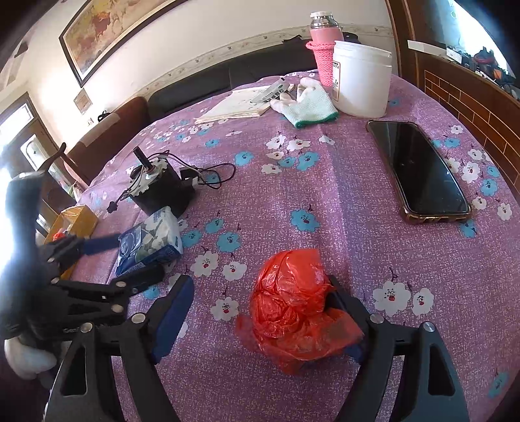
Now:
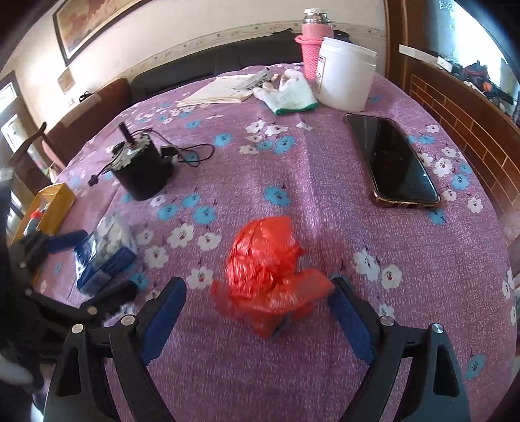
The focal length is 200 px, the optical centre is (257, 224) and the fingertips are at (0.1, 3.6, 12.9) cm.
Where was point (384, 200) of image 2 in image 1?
[415, 216]
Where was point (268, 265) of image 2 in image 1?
[294, 304]
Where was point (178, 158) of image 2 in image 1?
[199, 180]
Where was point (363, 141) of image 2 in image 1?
[388, 151]
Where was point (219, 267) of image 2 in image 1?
[244, 299]
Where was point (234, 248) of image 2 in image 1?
[259, 283]
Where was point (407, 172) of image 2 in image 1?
[435, 181]
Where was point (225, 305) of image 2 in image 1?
[250, 340]
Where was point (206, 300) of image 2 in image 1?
[231, 332]
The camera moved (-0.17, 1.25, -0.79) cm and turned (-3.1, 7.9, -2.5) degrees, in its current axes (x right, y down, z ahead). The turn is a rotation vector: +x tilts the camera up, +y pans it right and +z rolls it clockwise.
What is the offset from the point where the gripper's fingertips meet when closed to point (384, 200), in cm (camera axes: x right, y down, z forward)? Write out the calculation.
Same point in image 1: (415, 216)
Lens distortion: too large to triangulate
Depth by eye: about 14.0 cm
Right of the camera: about 10.6 cm
Down from the camera: about -2.0 cm
Offset = (right, down, depth) - fingertips = (10.6, -2.0, 14.0) - (0.1, 3.6, 12.9) = (10.5, -5.6, 1.1) cm
Between the fingers? no
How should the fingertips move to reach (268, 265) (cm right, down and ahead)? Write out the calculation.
Same point in image 1: (294, 304)
Lens distortion: too large to triangulate
Depth by eye: about 9.6 cm
Right of the camera = (x - centre x) * depth / focal length = (268 - 257) * 9.6 / 200 = 0.5 cm
Down from the camera = (y - centre y) * depth / focal length = (265 - 224) * 9.6 / 200 = 2.0 cm
Offset = (right, down, depth) - fingertips = (0.5, 2.0, 9.6) - (0.1, 3.6, 12.9) = (0.4, -1.6, -3.3) cm
Between the fingers? no
